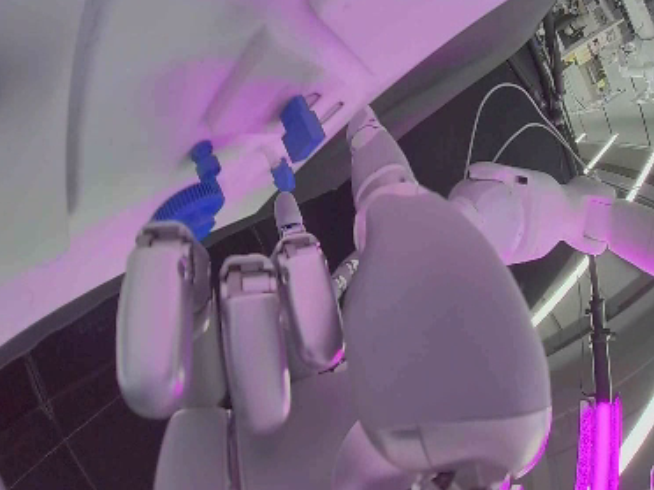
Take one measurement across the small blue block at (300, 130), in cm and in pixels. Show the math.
Real size ≈ 2.1 cm
Opposite edges: (283, 136), (320, 124)
Apparent size = √((320 − 283)² + (136 − 124)²) = 39 px
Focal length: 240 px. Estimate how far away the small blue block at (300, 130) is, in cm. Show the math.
Distance = focal length × real size ÷ apparent size = 240 × 2.1 ÷ 39 = 12.9 cm
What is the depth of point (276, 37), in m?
0.077
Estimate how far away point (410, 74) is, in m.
0.213
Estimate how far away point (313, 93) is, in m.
0.131
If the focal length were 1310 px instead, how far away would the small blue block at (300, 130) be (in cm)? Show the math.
Distance = focal length × real size ÷ apparent size = 1310 × 2.1 ÷ 39 = 70.5 cm
